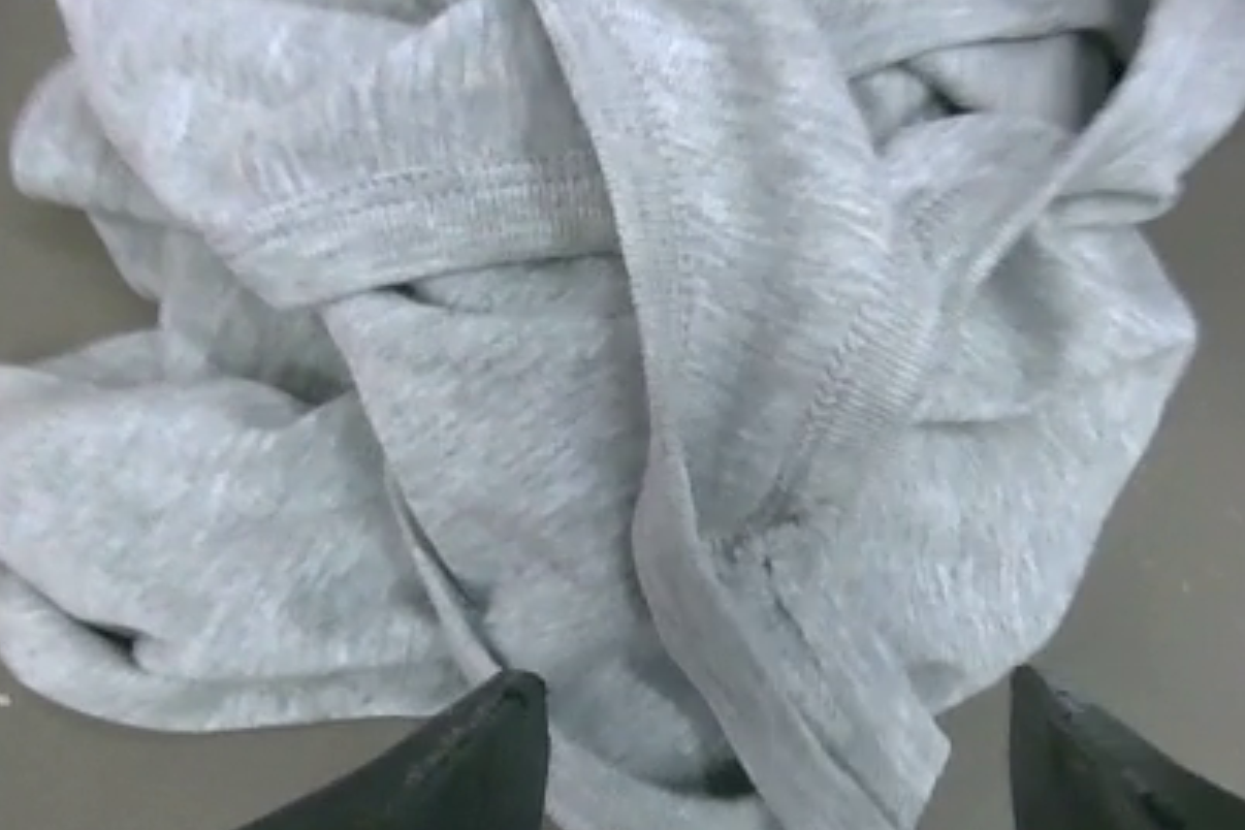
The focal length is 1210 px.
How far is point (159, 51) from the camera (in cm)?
17.4
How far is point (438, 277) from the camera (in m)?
0.17
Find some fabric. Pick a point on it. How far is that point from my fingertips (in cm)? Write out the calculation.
Where the fingertips would meet: at (773, 700), depth: about 14.9 cm
Fabric: at (630, 199), depth: about 15.4 cm
Forward = object depth - fingertip depth = 15.4 - 14.9 = 0.5 cm
Right of the fingertips: about -1.8 cm
Down from the fingertips: about -6.3 cm
Straight-line distance = sqrt(forward^2 + right^2 + down^2) = sqrt(0.5^2 + (-1.8)^2 + (-6.3)^2) = 6.6 cm
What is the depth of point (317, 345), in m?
0.21
